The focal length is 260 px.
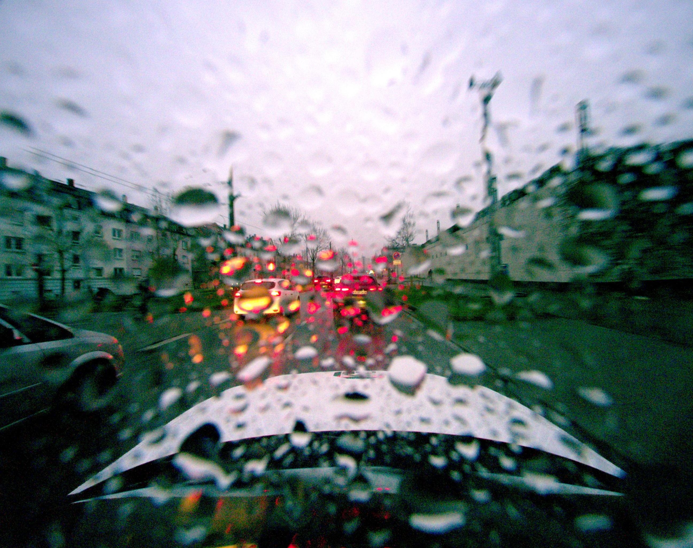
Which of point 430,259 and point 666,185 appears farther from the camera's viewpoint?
point 430,259

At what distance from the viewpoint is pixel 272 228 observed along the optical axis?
23852 millimetres

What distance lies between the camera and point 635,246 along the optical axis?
12.0 metres

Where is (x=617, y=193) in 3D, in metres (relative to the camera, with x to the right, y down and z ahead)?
(12.30, -3.61, 11.99)

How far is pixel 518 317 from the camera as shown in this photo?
7.18 metres

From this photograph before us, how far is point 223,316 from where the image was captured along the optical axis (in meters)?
8.63

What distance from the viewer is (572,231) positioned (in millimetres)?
12960

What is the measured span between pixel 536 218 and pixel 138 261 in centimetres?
5626

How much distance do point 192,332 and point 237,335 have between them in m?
1.38

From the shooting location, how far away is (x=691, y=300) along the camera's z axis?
8.00 m

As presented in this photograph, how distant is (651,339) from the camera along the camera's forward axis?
14.8 ft

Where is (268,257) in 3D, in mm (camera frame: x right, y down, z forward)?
(-16385, -2876, 51372)

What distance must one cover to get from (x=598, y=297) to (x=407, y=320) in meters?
7.94

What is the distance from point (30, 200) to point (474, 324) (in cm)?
4840

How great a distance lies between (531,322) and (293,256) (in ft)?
200

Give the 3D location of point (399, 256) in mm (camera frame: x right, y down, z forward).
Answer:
(3584, -1195, 19481)

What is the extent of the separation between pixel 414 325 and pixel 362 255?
2.71 m

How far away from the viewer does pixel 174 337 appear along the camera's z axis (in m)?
6.88

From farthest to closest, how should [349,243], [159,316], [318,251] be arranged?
[318,251]
[159,316]
[349,243]

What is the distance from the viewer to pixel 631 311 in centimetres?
688

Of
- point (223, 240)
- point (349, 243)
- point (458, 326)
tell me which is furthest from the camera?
point (223, 240)

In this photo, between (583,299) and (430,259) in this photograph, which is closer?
(583,299)
